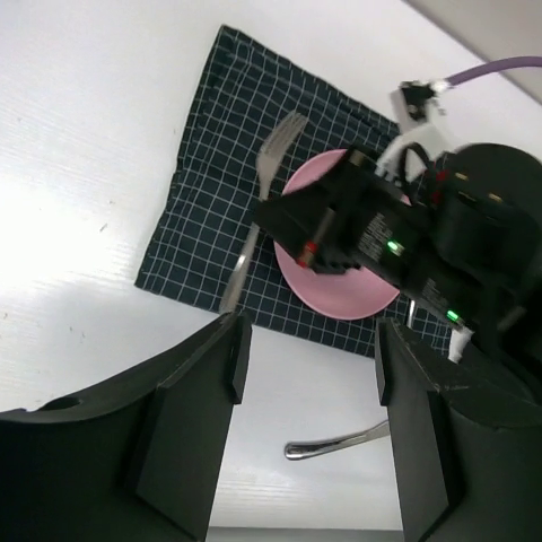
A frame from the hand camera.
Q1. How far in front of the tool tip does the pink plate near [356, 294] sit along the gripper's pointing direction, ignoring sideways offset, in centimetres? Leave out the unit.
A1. 24.2

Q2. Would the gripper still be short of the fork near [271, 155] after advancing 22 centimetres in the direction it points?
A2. yes

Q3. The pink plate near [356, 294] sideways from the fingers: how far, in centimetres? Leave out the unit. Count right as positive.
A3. 3.9

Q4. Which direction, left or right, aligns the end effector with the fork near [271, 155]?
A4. left

